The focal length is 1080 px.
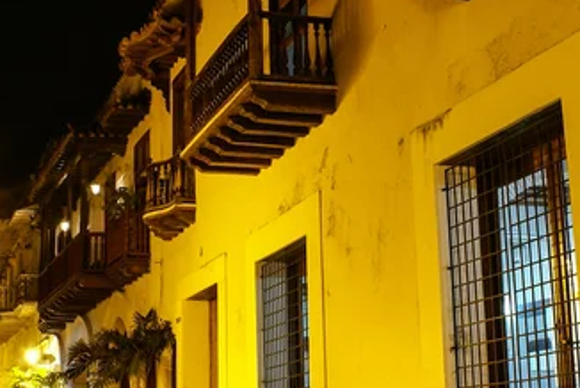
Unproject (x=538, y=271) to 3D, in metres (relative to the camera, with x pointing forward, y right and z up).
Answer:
(8.05, 1.85, -0.58)

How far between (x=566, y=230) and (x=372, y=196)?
282 centimetres

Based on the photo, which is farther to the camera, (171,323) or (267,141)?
(171,323)

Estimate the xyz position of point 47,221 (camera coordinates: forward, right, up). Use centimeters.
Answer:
(2796, -626, -71)

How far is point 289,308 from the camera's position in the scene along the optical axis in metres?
13.1

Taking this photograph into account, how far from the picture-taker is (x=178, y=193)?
16.0 m

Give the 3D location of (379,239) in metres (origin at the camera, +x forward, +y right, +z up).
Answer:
(9.94, 0.83, -0.42)

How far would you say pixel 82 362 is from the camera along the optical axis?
18175 mm

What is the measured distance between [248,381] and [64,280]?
9.39m

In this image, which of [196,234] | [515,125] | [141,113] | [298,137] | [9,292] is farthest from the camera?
[9,292]

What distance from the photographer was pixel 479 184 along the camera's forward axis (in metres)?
8.61

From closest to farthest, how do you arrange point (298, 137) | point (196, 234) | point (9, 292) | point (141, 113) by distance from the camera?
point (298, 137)
point (196, 234)
point (141, 113)
point (9, 292)

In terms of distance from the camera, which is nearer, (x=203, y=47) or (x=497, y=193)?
(x=497, y=193)

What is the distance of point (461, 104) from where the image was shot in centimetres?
845

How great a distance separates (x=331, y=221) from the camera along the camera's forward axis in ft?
36.6

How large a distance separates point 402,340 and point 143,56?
9.10 meters

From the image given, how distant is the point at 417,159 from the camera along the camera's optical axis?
9.15 metres

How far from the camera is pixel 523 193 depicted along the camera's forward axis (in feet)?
26.7

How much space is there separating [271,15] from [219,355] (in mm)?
5454

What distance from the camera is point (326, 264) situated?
11.2 m

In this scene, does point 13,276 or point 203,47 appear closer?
point 203,47

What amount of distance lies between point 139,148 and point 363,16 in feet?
34.2

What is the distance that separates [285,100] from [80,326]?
45.6 feet
